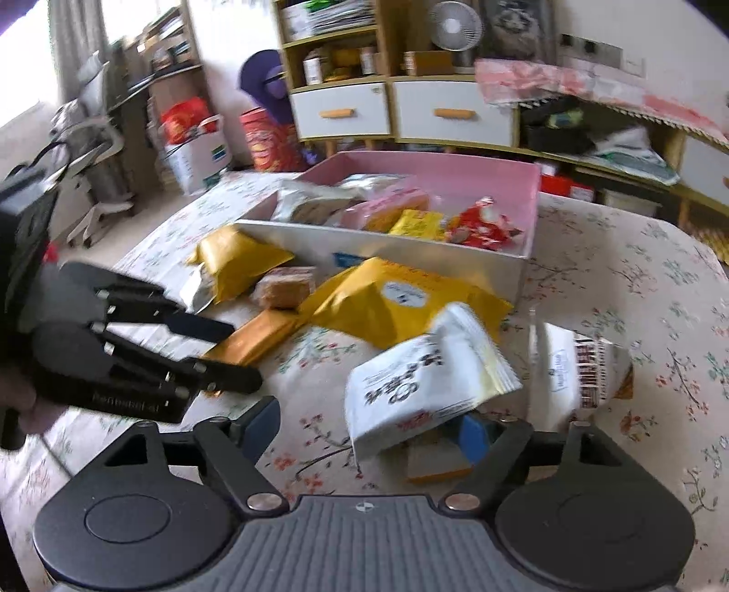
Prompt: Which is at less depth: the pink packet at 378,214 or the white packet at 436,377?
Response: the white packet

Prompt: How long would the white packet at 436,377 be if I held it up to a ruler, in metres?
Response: 0.075 metres

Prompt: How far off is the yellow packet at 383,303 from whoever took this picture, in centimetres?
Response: 18.4 centimetres

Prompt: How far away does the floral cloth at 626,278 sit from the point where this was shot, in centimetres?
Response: 22.8 centimetres

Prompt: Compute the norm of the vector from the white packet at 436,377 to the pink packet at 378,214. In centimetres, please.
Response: 18.8 centimetres

